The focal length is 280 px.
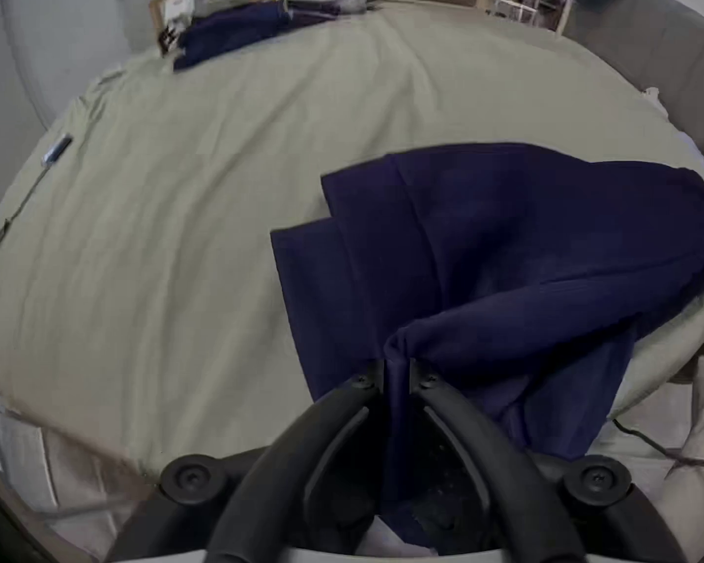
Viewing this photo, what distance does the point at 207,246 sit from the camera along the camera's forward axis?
0.20 meters

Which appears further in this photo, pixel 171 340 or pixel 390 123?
pixel 390 123

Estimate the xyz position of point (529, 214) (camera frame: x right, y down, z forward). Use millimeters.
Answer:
(108, -40, 144)

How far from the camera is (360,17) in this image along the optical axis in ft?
1.45

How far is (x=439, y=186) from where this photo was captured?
0.511 feet

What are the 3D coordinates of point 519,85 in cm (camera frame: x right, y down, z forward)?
(23.9, -28.9, 29.0)

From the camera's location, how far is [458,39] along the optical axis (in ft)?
1.22

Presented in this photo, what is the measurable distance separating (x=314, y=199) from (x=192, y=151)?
6.60 inches

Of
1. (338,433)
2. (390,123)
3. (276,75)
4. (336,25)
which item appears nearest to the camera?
(338,433)

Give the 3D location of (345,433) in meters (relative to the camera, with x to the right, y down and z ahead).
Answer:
(-0.003, 0.044, 0.075)

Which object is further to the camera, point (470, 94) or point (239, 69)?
point (239, 69)

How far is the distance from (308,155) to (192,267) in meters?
0.14

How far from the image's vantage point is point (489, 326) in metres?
0.11

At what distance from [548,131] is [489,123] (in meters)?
0.08

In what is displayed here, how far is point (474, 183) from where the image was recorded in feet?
0.50

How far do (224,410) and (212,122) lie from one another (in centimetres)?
30.0

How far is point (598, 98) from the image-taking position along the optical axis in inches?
11.52

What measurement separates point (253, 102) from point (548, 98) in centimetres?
41.4

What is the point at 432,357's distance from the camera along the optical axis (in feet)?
0.39

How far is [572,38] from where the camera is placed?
1.796 feet

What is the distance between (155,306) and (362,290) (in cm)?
15.8

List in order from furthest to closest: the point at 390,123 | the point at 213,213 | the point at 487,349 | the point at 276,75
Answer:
1. the point at 276,75
2. the point at 390,123
3. the point at 213,213
4. the point at 487,349

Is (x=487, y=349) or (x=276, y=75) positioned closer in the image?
(x=487, y=349)
